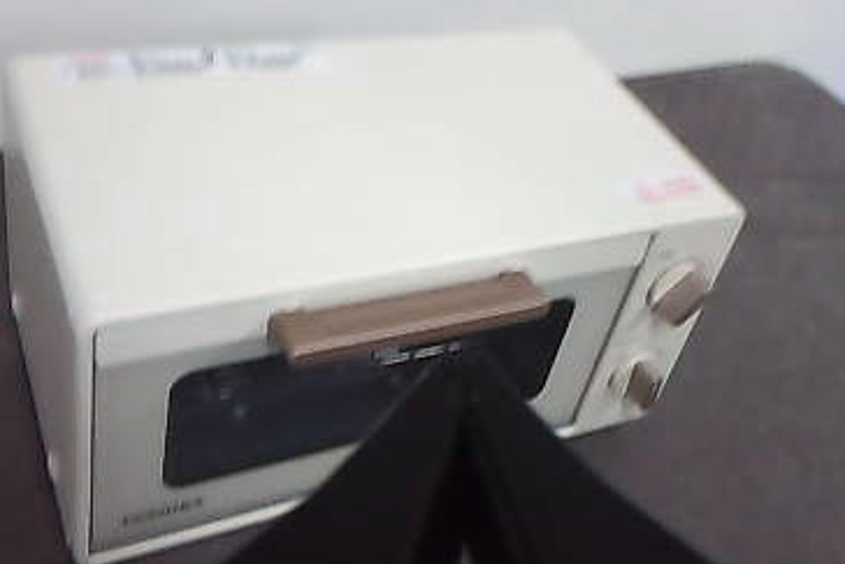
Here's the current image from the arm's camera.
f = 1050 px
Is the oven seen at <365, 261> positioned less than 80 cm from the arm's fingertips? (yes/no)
yes
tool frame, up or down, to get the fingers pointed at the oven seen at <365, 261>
down
